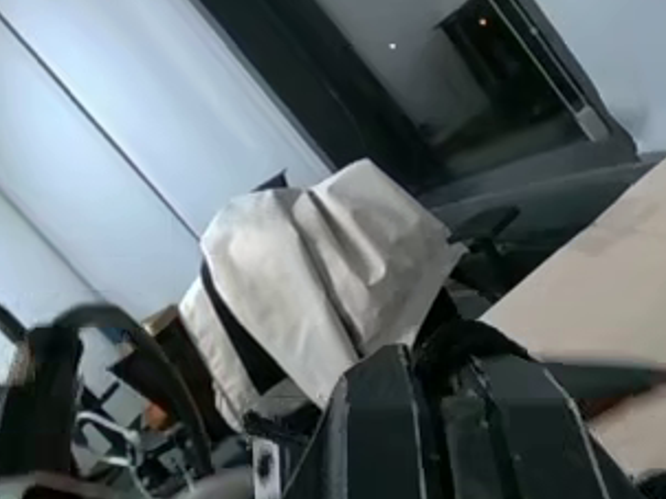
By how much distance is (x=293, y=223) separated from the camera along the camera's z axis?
1.432 meters

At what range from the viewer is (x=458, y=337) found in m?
0.094

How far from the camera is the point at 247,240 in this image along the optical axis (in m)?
1.424

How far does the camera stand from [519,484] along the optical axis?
2.54 inches

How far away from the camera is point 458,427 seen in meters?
0.072

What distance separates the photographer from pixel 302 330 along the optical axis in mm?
1322

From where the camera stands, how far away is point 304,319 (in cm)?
131.8

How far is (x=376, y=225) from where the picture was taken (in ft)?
4.607
